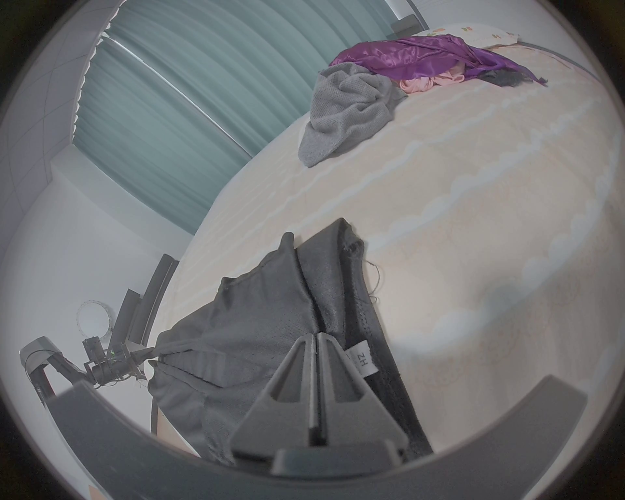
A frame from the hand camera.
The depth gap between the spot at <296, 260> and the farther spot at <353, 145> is 8.7 cm.
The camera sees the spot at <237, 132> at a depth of 121.2 cm.
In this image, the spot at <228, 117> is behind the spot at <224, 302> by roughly 90.6 cm.
